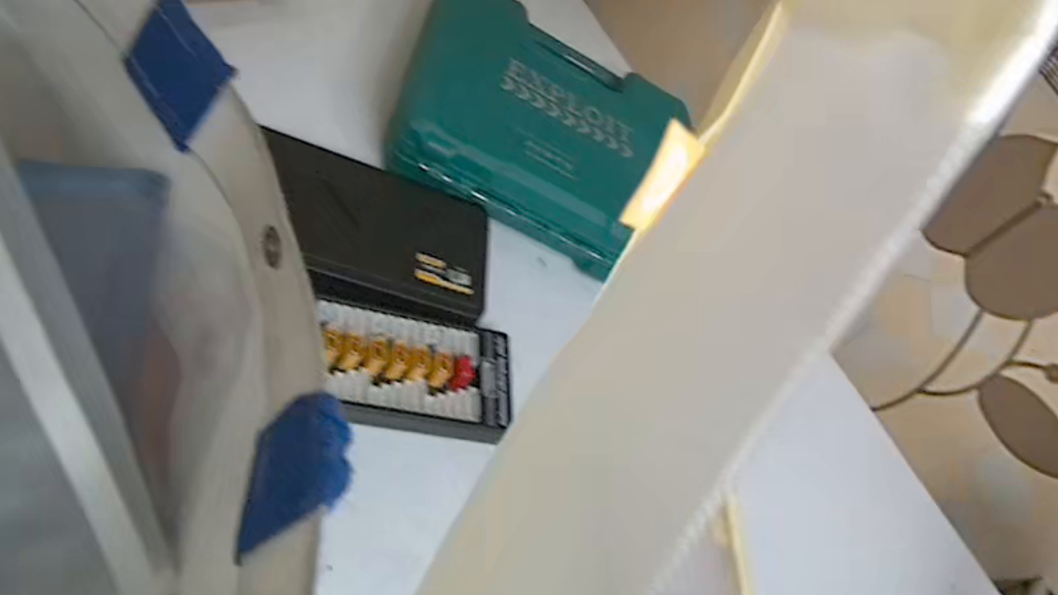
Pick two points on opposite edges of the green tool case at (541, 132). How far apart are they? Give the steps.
True span ~ 18.7 cm
Edge pixels: (411, 62), (637, 184)
Apparent span = sqrt((637 - 411)**2 + (184 - 62)**2) = 257 px
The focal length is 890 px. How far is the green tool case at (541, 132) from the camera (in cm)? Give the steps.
Distance from the camera = focal length * true span / apparent span = 890 * 18.7 / 257 = 64.8 cm
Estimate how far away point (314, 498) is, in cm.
24.2
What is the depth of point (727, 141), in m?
0.11
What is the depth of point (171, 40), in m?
0.30
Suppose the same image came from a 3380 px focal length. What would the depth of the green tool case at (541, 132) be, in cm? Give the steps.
Distance from the camera = focal length * true span / apparent span = 3380 * 18.7 / 257 = 245.9 cm
